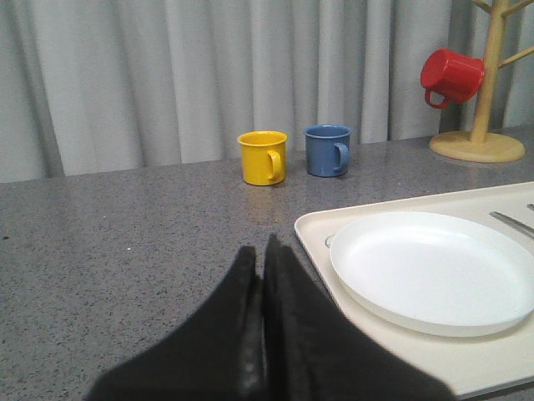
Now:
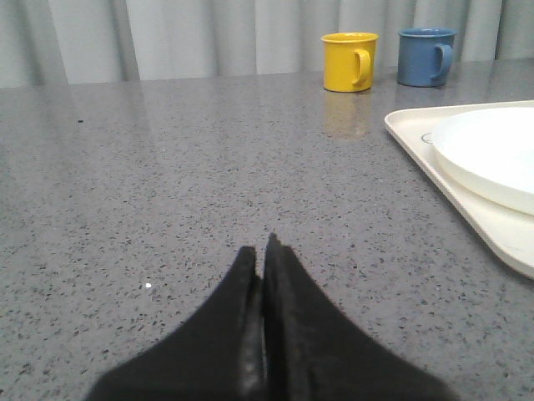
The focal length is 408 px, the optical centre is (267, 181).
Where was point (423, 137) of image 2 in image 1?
[326, 241]
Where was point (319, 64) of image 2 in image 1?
[239, 150]
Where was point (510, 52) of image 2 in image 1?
[400, 132]
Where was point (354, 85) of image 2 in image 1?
[270, 180]
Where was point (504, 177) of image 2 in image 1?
[385, 287]
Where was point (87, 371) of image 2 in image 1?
out of view
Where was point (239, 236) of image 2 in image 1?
hidden
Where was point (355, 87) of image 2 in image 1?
[271, 181]
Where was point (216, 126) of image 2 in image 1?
[144, 235]
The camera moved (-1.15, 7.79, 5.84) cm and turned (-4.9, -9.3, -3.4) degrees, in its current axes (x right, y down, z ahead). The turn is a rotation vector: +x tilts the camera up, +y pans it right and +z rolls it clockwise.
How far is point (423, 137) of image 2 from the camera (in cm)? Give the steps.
Match in image 1: (326, 241)
Lens distortion: small
With the camera's turn undone = (326, 241) rotated by (4.9, 9.3, 3.4) degrees = (392, 213)
Disparity in y = 213 − 137 = 76 px
Pixels from centre = 213 − 181 = 32 px
Depth = (focal length × move down − pixels from centre × move ahead) / disparity = (408 × 7.79 − 32 × 5.84) / 76 = (3178.32 − 186.88) / 76 = 2991.44 / 76 = 39.4 cm
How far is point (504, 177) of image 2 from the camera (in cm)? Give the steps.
Match in image 1: (385, 287)
Lens distortion: small
With the camera's turn undone = (385, 287) rotated by (4.9, 9.3, 3.4) degrees = (452, 265)
Disparity in y = 265 − 177 = 88 px
Pixels from centre = 265 − 181 = 84 px
Depth = (focal length × move down − pixels from centre × move ahead) / disparity = (408 × 7.79 − 84 × 5.84) / 88 = (3178.32 − 490.56) / 88 = 2687.76 / 88 = 30.5 cm
